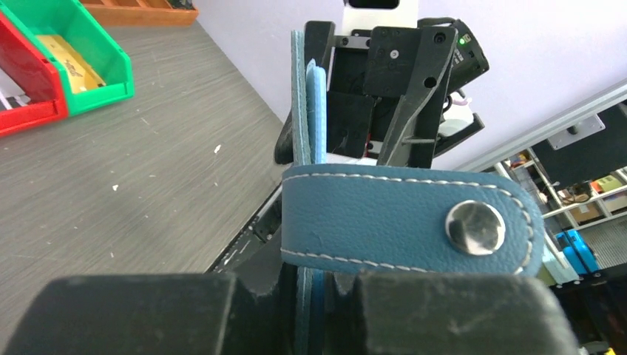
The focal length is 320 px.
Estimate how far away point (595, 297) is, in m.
3.940
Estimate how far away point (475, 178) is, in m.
0.060
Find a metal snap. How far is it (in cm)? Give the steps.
Pixel: (475, 223)
Edges: (445, 224), (504, 231)
Apparent span = √((504 − 445)² + (231 − 224)²) = 59 px
Actual span ≈ 1.0 cm
Distance from the camera = focal length × actual span / apparent span = 320 × 1.0 / 59 = 5.4 cm
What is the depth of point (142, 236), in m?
0.477
